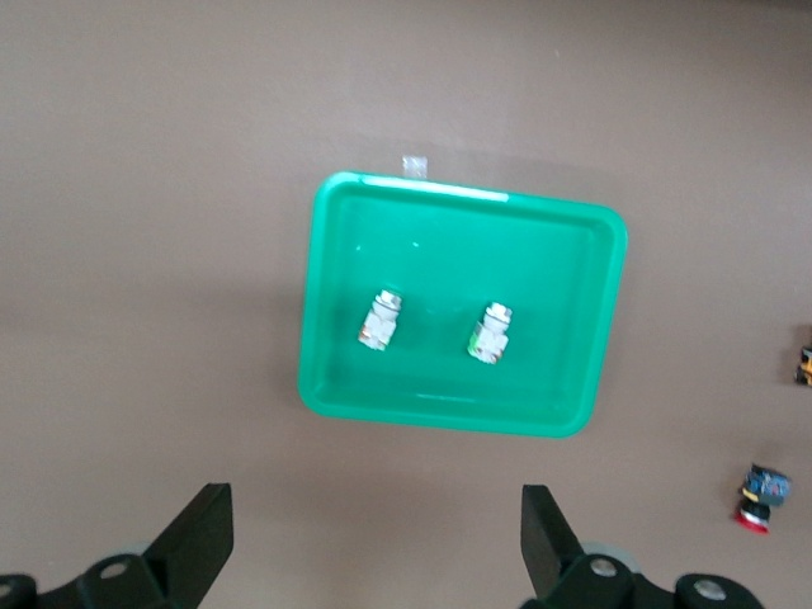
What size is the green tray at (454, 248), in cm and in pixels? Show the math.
Physical size ≈ 33.0 cm
Opposite edges: (307, 290), (609, 325)
Size in pixels = sqrt((609 - 307)^2 + (325 - 290)^2) = 304 px
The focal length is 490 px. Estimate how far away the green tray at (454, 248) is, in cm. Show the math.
Depth = focal length * physical size / size in pixels = 490 * 33.0 / 304 = 53.2 cm
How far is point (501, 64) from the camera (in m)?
0.508
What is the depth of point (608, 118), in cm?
52.5
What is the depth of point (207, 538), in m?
0.131
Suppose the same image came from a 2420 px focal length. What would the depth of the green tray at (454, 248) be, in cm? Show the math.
Depth = focal length * physical size / size in pixels = 2420 * 33.0 / 304 = 262.7 cm
